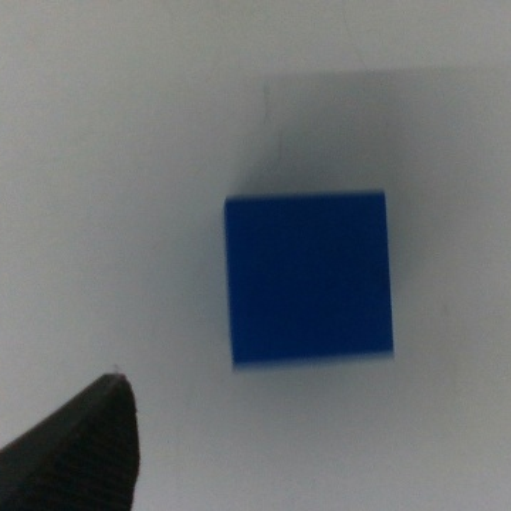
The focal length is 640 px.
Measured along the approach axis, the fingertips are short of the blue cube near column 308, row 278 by 9.9 centimeters.
